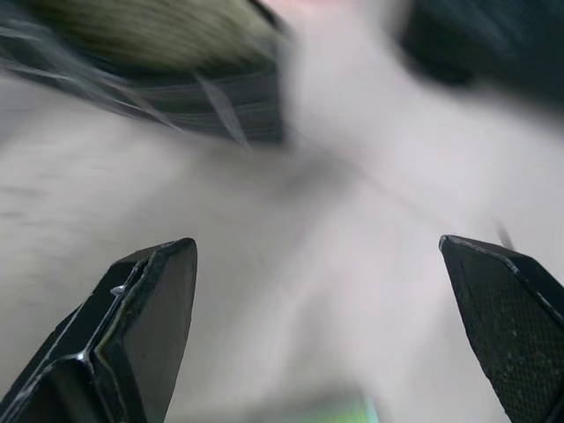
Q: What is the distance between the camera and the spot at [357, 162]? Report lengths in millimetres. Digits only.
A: 260
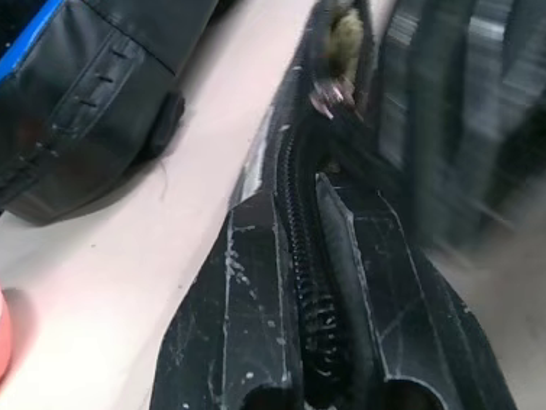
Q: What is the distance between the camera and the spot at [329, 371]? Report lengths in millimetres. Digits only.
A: 66
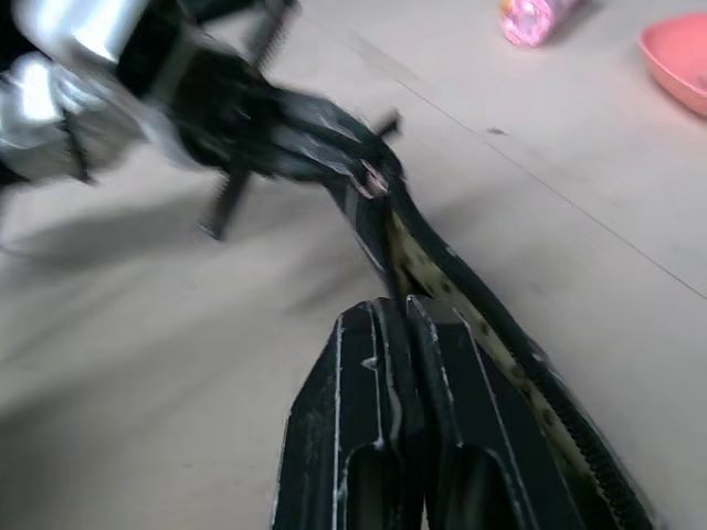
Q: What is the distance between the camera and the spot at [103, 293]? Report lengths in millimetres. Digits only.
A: 307
